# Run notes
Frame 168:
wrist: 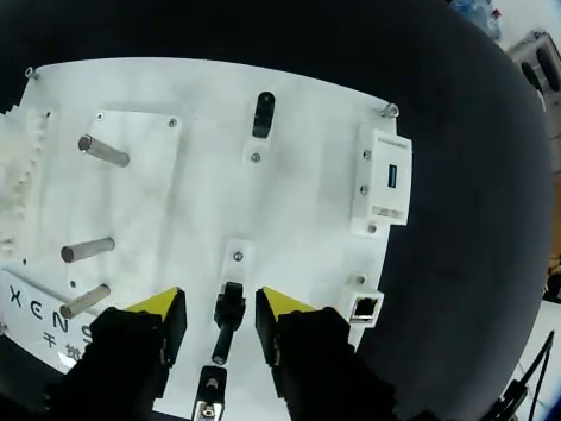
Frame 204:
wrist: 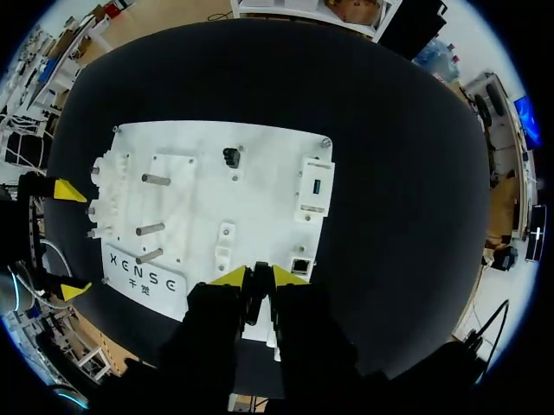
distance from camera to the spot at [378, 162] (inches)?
7.1
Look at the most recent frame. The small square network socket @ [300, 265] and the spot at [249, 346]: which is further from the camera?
spot at [249, 346]
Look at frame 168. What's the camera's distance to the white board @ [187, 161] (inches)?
5.2
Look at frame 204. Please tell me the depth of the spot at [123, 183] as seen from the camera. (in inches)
7.2
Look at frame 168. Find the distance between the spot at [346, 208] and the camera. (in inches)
5.7
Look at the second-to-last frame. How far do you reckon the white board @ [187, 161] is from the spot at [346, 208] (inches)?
3.8
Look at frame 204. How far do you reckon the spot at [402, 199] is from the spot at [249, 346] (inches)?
10.7
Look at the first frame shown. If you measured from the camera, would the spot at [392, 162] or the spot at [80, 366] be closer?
spot at [80, 366]
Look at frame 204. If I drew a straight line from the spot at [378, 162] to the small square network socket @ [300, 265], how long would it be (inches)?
5.7
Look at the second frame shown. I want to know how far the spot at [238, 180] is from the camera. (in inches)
7.1
